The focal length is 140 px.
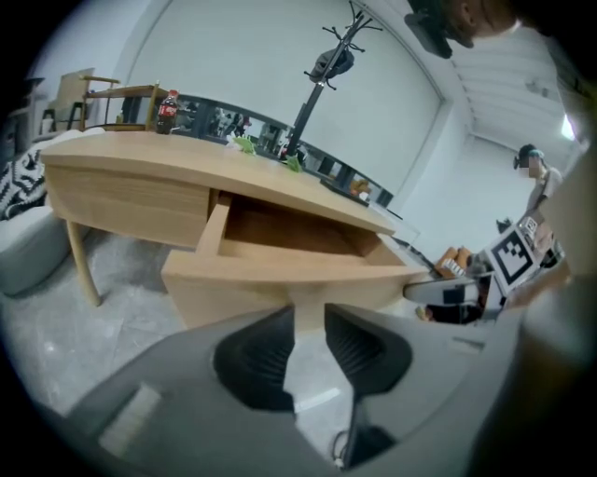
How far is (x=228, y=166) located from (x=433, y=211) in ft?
10.482

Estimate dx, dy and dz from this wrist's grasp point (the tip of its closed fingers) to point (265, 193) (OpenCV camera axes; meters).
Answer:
(-0.054, -0.099, 0.041)

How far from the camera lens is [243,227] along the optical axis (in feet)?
0.810

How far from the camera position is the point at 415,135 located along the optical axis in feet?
4.666

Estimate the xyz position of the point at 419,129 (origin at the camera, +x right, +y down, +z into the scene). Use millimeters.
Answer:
(1571, -1475, 1376)

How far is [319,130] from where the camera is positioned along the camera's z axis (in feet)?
3.824

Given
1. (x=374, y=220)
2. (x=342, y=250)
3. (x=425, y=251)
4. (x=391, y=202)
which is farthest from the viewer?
(x=425, y=251)

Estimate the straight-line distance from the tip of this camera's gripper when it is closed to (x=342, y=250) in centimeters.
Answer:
24.4

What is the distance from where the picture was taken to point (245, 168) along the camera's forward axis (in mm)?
204

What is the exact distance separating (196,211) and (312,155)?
1.559m

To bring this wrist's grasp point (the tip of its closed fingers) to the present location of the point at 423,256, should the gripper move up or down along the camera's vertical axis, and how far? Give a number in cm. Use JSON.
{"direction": "down", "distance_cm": 38.3}

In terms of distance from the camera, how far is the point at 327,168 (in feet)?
5.230

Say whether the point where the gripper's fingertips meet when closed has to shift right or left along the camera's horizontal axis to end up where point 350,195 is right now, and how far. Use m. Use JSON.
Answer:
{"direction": "right", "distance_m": 0.125}

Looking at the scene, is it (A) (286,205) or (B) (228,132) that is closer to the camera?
(A) (286,205)

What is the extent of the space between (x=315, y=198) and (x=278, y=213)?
17.6cm

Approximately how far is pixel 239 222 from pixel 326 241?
8.00 inches

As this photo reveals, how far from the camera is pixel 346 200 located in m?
0.343

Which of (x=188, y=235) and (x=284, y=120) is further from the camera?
(x=284, y=120)

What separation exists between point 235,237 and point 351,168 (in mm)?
1652

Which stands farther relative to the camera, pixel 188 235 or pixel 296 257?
pixel 296 257

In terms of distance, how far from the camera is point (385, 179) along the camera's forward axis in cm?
170.3

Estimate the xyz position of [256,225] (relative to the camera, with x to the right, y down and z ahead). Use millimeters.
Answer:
(-98, -16, 271)

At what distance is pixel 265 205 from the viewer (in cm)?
34.0

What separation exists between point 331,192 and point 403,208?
2.002 m

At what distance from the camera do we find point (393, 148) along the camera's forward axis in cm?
146.3

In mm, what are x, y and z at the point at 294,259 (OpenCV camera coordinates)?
(-21, 43, 239)

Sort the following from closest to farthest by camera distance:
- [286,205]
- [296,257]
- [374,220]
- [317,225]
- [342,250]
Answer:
[286,205] < [296,257] < [374,220] < [342,250] < [317,225]
